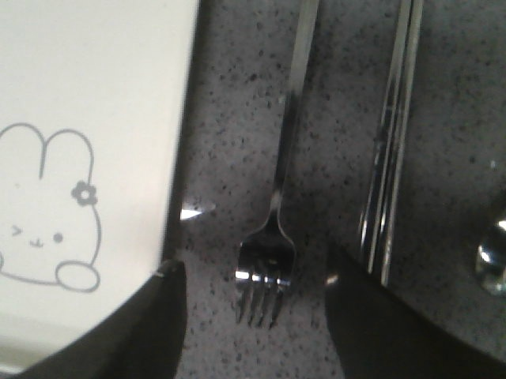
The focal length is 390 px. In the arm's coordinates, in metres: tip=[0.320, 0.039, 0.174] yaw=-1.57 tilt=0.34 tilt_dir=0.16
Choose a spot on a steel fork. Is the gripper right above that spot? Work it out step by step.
Steel fork: at (266, 262)
Where the gripper would land: (266, 247)
Offset right in the image ≈ -0.001 m
Offset up in the image ≈ -0.007 m
Image right, in the arm's axes = (cos(yaw), sin(yaw)) = (cos(-1.57), sin(-1.57)) = (0.001, -1.000)
Image up, in the arm's axes = (-sin(yaw), cos(yaw)) = (1.000, 0.001)
Move = offset right × image right + offset up × image up = -0.001 × (0.001, -1.000) + (-0.007) × (1.000, 0.001) = (-0.007, 0.001) m
Goal = tip + move = (0.320, 0.039) + (-0.007, 0.001) = (0.313, 0.040) m
Length of the move = √((-0.007)² + 0.001²) = 0.007 m
Lined up (within 0.02 m)? 0.007 < 0.02, so yes
